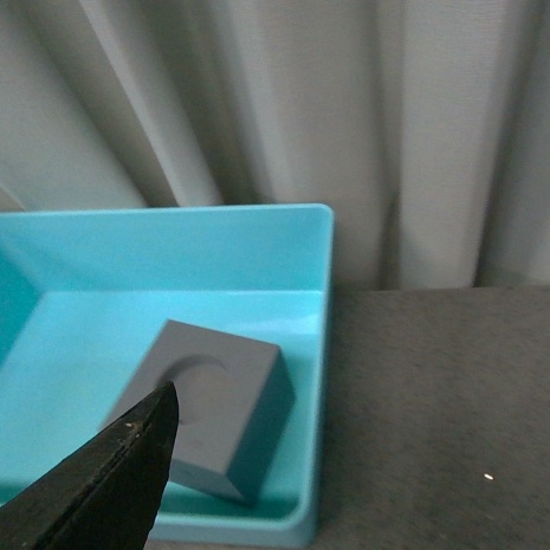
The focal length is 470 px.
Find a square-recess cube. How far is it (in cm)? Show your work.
Location: (230, 377)
Endpoints: (133, 378), (280, 434)
Span in the image = √((280 − 133)² + (434 − 378)²) = 157 px
Real span ≈ 10.9 cm
Depth = focal length × real span ÷ span in the image = 470 × 10.9 ÷ 157 = 32.6 cm
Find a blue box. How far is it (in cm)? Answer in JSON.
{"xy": [60, 298], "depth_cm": 47.6}
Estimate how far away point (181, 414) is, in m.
0.30
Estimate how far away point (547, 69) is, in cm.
31.3
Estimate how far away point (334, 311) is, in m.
0.43
